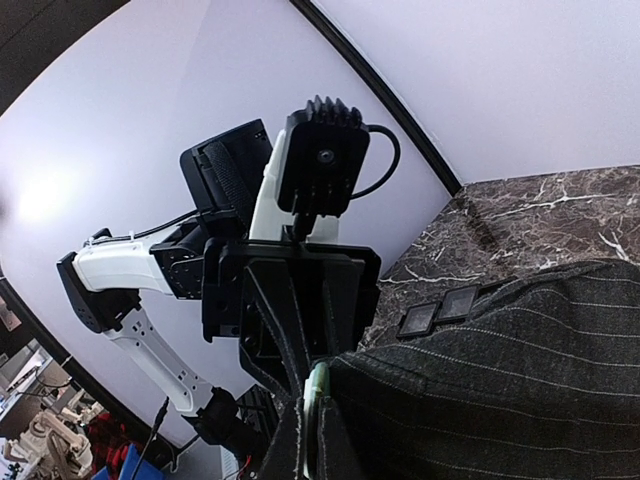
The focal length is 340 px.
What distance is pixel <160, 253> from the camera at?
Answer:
Roughly 11.7 inches.
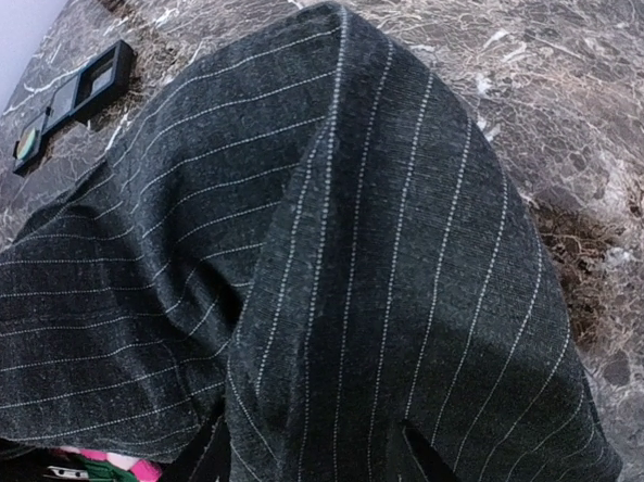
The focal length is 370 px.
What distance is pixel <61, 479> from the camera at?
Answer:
Roughly 4.8 inches.
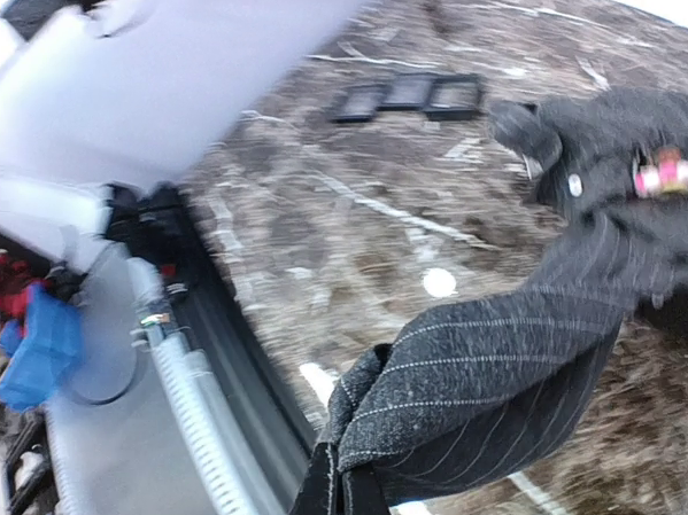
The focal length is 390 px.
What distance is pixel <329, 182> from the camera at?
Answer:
Roughly 19.7 inches.
